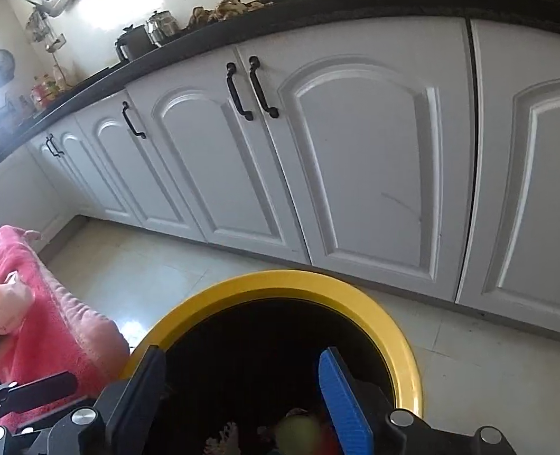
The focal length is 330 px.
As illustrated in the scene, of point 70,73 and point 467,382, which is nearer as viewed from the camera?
point 467,382

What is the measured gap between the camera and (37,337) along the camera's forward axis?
0.26m

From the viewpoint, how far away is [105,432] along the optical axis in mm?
64

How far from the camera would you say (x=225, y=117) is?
0.67 meters

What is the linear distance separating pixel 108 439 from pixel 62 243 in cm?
206.8

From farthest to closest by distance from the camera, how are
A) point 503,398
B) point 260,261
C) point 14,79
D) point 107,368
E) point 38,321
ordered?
point 14,79
point 260,261
point 503,398
point 38,321
point 107,368

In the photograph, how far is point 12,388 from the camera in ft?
0.46

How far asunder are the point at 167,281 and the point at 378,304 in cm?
106.1

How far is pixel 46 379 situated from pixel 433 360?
2.495ft

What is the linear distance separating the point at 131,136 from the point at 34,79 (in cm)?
176.7

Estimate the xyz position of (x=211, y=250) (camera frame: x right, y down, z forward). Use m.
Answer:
(-0.264, 0.085, 1.224)

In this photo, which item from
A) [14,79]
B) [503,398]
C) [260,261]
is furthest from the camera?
[14,79]

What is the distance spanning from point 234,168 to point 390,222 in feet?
1.26

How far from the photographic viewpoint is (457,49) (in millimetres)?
349

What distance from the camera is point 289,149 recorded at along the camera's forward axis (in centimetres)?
64.8

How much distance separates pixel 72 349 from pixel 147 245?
3.987 feet

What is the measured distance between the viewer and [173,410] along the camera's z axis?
294 mm

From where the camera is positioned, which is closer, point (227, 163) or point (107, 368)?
point (107, 368)

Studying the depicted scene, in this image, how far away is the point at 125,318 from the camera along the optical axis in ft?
3.55

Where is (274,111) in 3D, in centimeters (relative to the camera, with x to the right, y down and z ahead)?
(-0.6, -22.1, 58.9)

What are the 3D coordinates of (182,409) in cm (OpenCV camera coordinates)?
(-10.6, 20.1, 30.7)

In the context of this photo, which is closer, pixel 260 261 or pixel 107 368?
pixel 107 368

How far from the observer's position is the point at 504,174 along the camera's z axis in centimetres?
42.6
